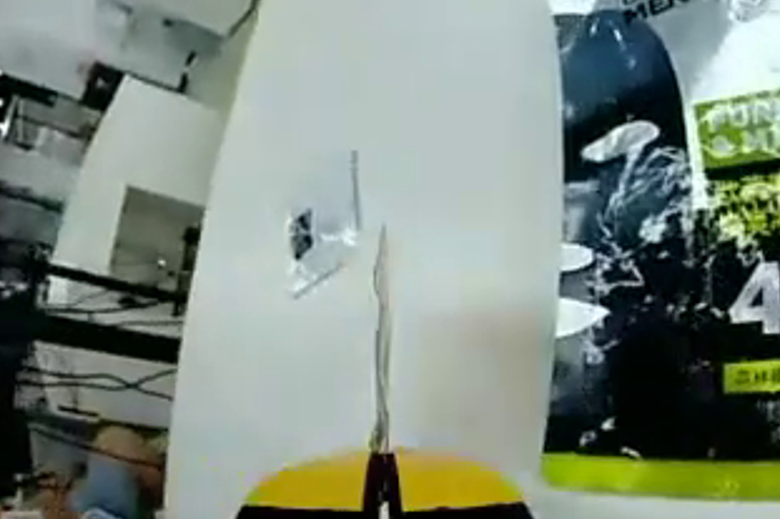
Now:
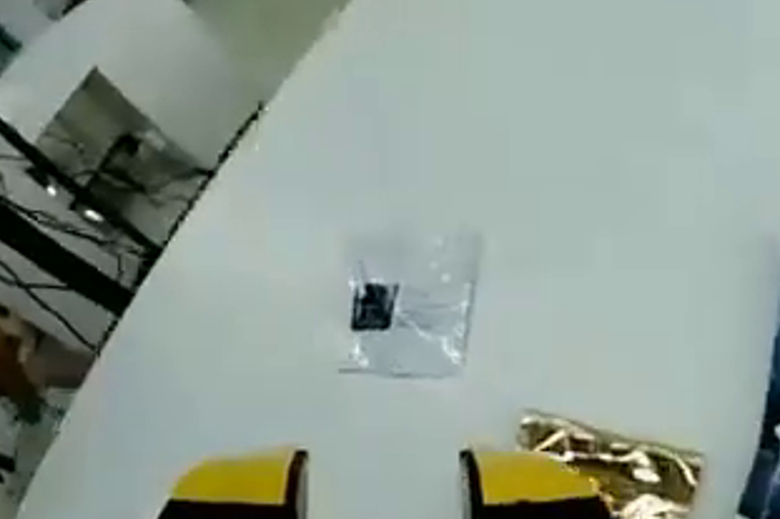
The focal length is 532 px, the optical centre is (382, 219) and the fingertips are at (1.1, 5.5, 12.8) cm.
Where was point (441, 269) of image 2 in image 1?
[333, 182]
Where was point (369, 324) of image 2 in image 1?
[302, 251]
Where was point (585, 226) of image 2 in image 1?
[409, 89]
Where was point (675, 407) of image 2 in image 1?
[496, 188]
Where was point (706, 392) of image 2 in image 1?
[517, 160]
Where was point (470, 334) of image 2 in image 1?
[360, 217]
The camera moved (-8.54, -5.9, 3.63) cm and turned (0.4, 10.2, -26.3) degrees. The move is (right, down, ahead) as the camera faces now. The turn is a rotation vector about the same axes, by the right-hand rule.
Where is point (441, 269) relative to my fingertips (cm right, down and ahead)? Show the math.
In image 1: (333, 182)
Lens distortion: small
Corrected for the turn = (333, 182) rotated by (-0.4, -10.2, 26.3) degrees = (260, 144)
Parallax in x = 260 − 441 = -181 px
Pixels from centre = 260 − 382 = -122 px
Depth = (focal length × move right − pixels from centre × move ahead) / parallax = (532 × (-8.54) − (-122) × 3.63) / (-181) = (-4543.28 − (-442.86)) / (-181) = -4100.42 / (-181) = 22.7 cm
Right of the camera = (x − centre x) × depth / focal length = (441 − 382) × 22.7 / 532 = 2.5 cm
Down from the camera = (y − centre y) × depth / focal length = (269 − 219) × 22.7 / 532 = 2.1 cm
Offset = (right, down, depth) − fingertips = (2.5, 2.1, 22.7) − (1.1, 5.5, 12.8) = (1.4, -3.4, 9.9) cm
Would the fingertips close on that exact spot? no
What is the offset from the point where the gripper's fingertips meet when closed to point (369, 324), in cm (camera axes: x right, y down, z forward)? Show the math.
In image 1: (302, 251)
Lens distortion: small
Corrected for the turn = (302, 251) rotated by (-0.4, -10.2, 26.3) degrees = (198, 194)
Parallax in x = 198 − 369 = -171 px
Pixels from centre = 198 − 382 = -184 px
Depth = (focal length × move right − pixels from centre × move ahead) / parallax = (532 × (-8.54) − (-184) × 3.63) / (-171) = (-4543.28 − (-667.92)) / (-171) = -3875.36 / (-171) = 22.7 cm
Right of the camera = (x − centre x) × depth / focal length = (369 − 382) × 22.7 / 532 = -0.6 cm
Down from the camera = (y − centre y) × depth / focal length = (324 − 219) × 22.7 / 532 = 4.5 cm
Offset = (right, down, depth) − fingertips = (-0.6, 4.5, 22.7) − (1.1, 5.5, 12.8) = (-1.7, -1.0, 9.9) cm
Would the fingertips close on that exact spot? no
